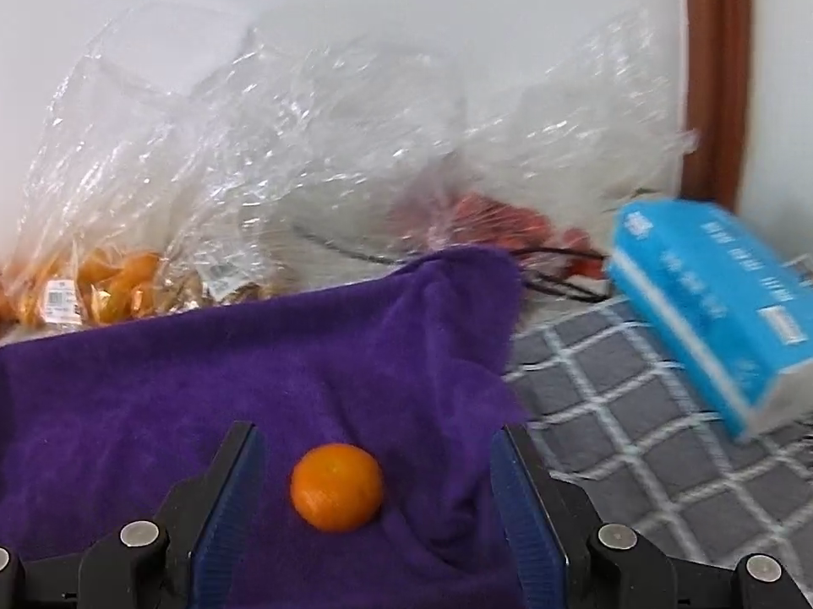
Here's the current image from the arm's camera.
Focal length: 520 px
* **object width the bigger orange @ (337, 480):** 4 centimeters.
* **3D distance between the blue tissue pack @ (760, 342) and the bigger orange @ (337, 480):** 20 centimeters.
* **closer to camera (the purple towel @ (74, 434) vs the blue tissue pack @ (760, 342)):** The blue tissue pack.
